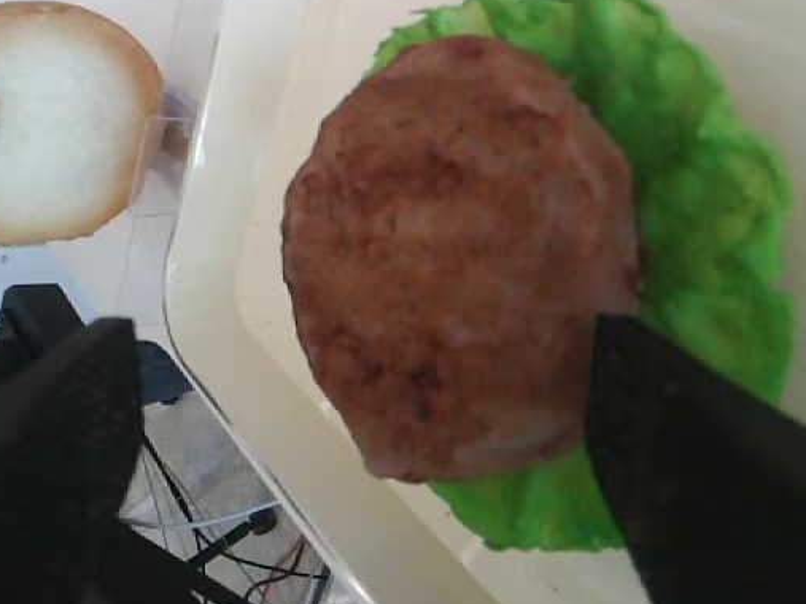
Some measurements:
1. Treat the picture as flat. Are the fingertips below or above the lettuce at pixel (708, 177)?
Below.
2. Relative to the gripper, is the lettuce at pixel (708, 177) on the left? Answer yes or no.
No.
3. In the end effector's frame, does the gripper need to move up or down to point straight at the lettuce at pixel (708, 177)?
Up.
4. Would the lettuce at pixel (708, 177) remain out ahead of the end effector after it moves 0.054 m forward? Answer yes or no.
No.
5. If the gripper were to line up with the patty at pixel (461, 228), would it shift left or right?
Right.
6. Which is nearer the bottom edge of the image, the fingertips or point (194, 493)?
Point (194, 493).
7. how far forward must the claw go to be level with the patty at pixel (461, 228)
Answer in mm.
18 mm.
